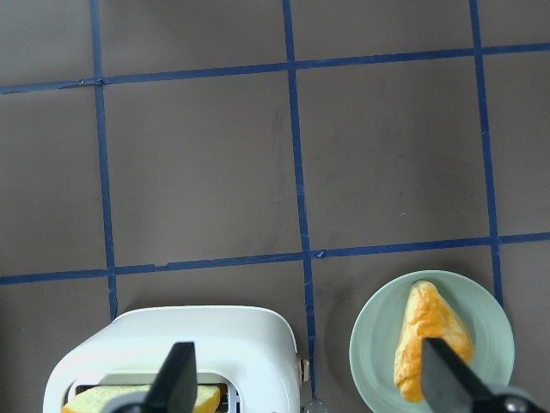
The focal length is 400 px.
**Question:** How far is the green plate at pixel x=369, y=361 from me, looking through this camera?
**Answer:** 494 millimeters

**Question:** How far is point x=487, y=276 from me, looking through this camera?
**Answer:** 502 millimeters

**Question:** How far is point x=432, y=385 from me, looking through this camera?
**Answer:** 136 millimeters

